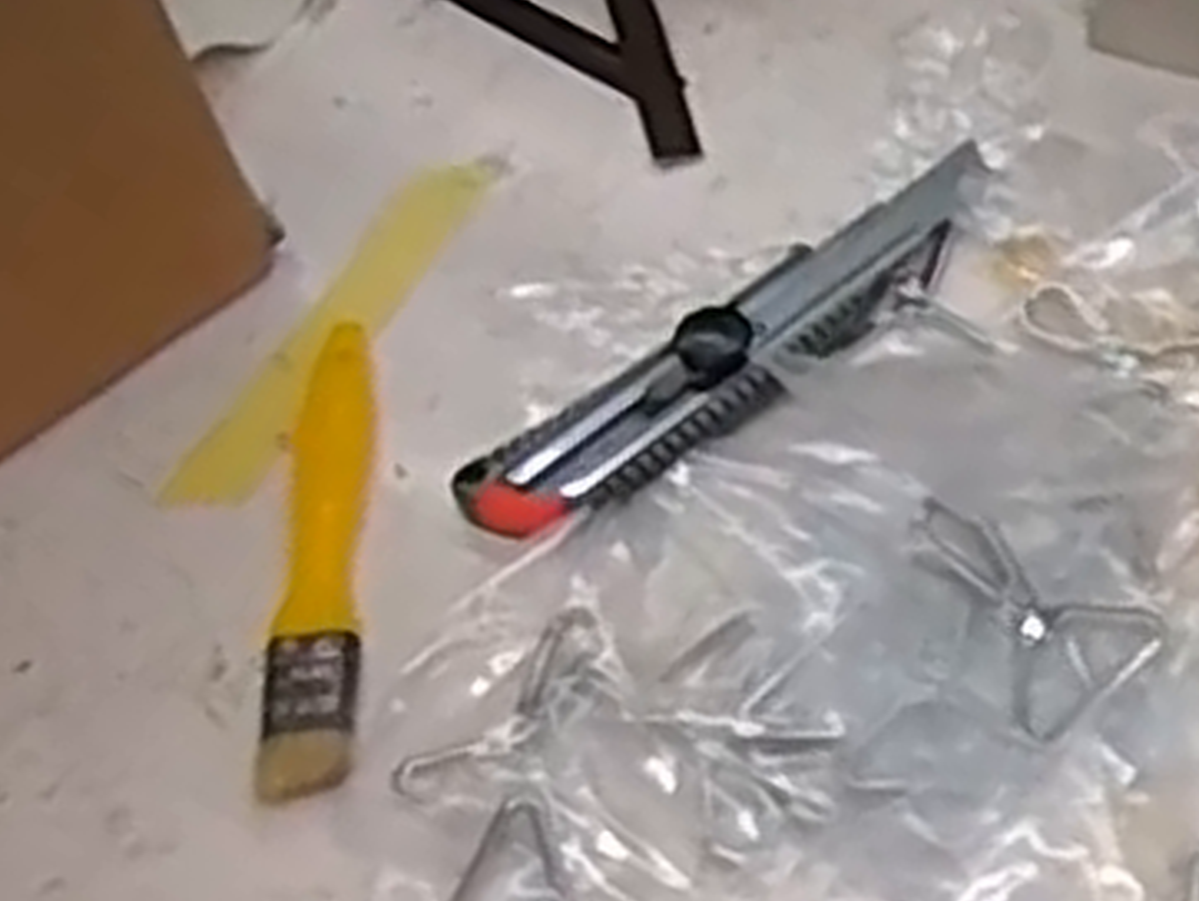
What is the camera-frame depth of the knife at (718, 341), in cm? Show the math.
Edge pixels: (464, 520), (983, 173)
Actual size parallel to the image plane ≈ 17.4 cm
Size in the image = √((983 - 464)² + (520 - 173)²) = 624 px
Focal length ≈ 2020 px
Depth = focal length × actual size / size in the image = 2020 × 17.4 / 624 = 56.3 cm
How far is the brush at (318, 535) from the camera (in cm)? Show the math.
Edge pixels: (343, 322), (300, 800)
Actual size parallel to the image plane ≈ 12.8 cm
Size in the image = √((343 - 300)² + (800 - 322)²) = 480 px
Depth = focal length × actual size / size in the image = 2020 × 12.8 / 480 = 53.9 cm
